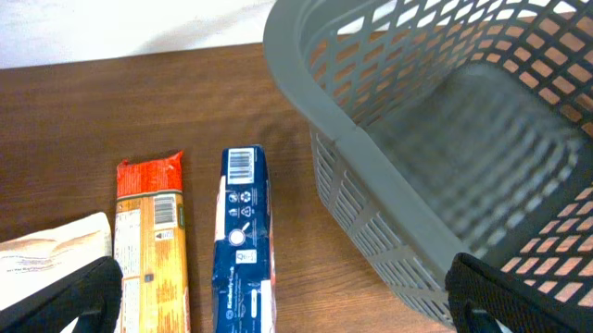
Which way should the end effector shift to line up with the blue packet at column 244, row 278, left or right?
left

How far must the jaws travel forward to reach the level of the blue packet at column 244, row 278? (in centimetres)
16.0 centimetres

